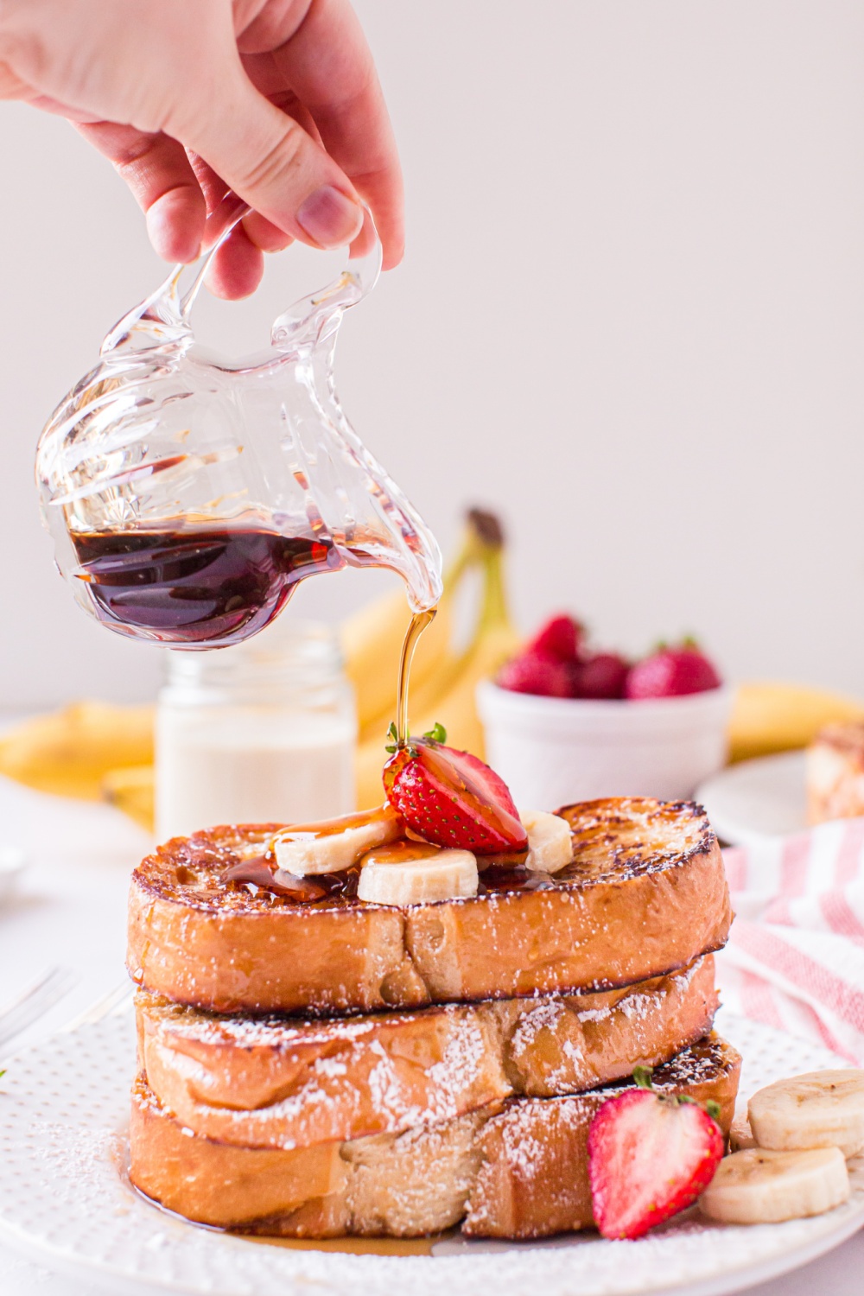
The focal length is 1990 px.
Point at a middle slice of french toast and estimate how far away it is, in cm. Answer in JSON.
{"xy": [409, 1059], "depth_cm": 39.5}
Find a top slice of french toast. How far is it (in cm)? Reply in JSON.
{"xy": [444, 943], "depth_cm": 40.0}
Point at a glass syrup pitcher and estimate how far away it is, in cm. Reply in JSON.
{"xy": [219, 471], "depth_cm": 40.9}
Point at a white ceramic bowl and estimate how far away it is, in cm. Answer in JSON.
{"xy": [601, 744], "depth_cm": 68.8}
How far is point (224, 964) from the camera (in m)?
0.40
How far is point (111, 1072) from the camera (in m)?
0.45
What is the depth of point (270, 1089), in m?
0.39
